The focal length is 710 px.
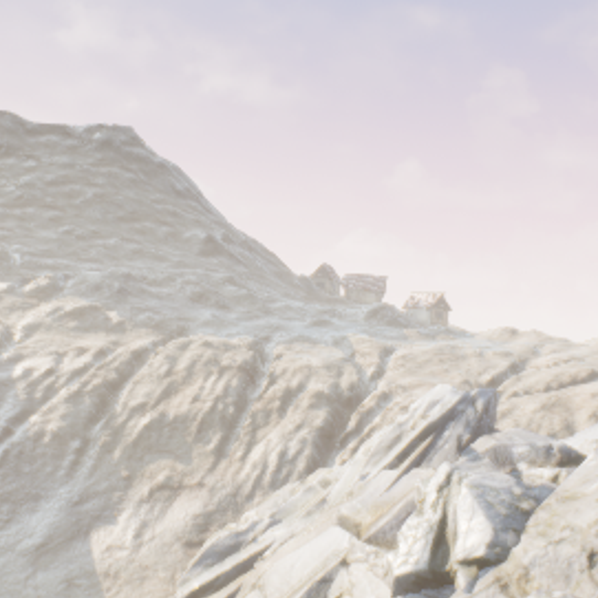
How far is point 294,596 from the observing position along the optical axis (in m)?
29.7

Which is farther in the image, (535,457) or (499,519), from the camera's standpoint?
(535,457)

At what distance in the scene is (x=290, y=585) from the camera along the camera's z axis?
3075cm

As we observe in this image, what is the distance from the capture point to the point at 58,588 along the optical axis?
111ft

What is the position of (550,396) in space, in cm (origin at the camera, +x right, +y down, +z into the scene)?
(1578, 589, 4804)

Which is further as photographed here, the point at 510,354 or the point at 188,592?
the point at 510,354

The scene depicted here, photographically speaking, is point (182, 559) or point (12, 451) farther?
point (12, 451)

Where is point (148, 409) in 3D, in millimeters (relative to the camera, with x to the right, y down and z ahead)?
(-10464, 7364, 48862)

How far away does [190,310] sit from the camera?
73845 mm

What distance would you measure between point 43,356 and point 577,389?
38290 millimetres

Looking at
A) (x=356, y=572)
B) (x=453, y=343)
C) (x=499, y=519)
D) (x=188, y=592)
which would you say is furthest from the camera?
(x=453, y=343)

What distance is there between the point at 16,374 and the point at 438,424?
104 ft

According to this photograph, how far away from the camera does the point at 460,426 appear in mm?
33567

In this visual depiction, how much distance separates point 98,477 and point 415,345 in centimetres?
3390

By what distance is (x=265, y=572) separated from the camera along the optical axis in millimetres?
32471

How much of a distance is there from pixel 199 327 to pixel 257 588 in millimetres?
37922

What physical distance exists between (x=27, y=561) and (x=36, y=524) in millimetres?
2950

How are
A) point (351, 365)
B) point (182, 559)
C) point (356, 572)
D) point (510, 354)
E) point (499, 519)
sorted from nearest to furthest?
1. point (499, 519)
2. point (356, 572)
3. point (182, 559)
4. point (351, 365)
5. point (510, 354)

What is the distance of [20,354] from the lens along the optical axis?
54.3 metres

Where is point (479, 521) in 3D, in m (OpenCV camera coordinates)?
(6.05, 7.48, 26.17)

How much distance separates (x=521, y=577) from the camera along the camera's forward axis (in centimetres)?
2396

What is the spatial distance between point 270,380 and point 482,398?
22.2 m

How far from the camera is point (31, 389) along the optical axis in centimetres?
4920
